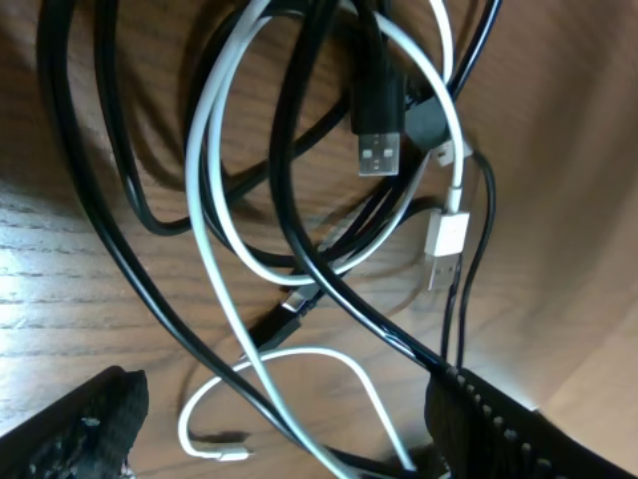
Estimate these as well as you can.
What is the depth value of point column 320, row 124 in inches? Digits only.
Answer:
5.1
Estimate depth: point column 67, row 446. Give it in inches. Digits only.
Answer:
2.6
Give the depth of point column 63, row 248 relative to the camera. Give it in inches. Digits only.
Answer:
4.1
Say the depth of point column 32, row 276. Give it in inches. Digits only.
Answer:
4.1
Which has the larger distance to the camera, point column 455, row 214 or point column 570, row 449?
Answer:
point column 455, row 214
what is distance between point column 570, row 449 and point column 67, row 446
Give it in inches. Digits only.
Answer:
3.0
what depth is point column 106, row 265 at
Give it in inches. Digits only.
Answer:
4.5
